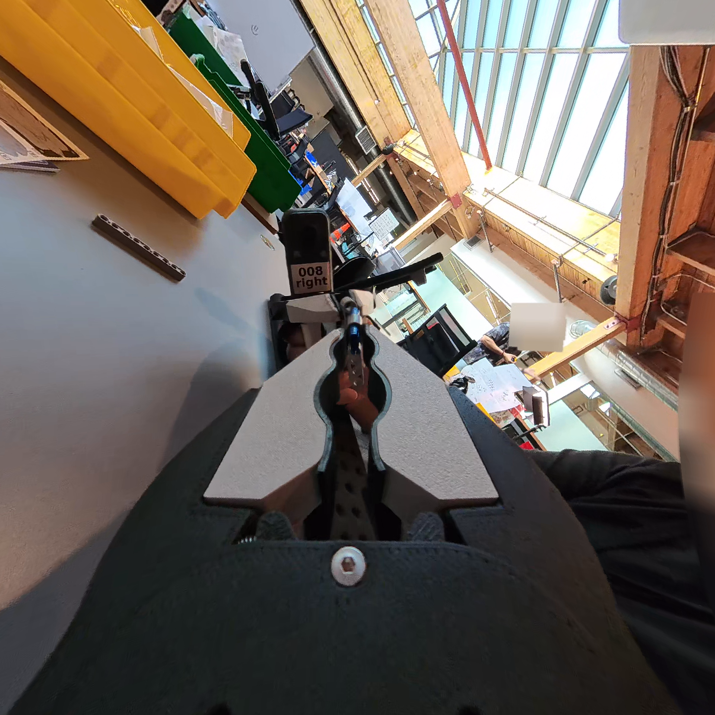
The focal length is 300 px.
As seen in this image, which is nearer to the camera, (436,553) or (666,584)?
(436,553)

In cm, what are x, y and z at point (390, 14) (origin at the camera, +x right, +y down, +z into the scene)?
(53.0, -545.6, 476.9)

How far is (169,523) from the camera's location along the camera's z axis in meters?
0.06

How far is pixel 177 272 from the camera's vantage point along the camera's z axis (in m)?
0.27

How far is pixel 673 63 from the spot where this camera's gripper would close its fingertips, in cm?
315.6

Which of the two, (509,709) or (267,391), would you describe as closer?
(509,709)

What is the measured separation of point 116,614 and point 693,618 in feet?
1.23

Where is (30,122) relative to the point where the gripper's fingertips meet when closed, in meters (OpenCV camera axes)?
(-0.259, -0.173, 0.086)

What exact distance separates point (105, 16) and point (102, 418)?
0.34 metres

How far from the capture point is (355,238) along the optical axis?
4304 mm

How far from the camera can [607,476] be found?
0.34 m

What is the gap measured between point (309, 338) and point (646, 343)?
6.17m

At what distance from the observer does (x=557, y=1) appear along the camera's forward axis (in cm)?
468.2

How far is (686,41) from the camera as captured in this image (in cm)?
145.4

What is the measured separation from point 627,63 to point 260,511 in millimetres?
6781

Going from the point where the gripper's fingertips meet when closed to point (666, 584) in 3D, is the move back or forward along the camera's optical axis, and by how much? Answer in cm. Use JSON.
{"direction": "forward", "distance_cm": 9.5}

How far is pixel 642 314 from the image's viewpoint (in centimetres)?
391.3

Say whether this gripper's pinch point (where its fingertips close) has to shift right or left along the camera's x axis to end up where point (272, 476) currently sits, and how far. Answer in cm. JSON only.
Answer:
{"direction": "left", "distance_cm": 1.9}

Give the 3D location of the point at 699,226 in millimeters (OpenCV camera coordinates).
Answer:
(3433, -1310, 3011)

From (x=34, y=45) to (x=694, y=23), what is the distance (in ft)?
8.21

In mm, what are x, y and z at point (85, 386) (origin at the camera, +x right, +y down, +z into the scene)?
(-144, 15, 158)

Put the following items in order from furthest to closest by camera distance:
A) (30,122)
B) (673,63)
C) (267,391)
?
(673,63) > (30,122) > (267,391)

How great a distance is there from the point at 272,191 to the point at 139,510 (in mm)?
802

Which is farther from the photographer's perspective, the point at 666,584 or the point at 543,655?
the point at 666,584

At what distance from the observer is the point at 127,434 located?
0.16m

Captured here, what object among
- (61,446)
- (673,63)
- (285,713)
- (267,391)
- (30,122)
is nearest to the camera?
(285,713)

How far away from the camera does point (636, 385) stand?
470.0 centimetres
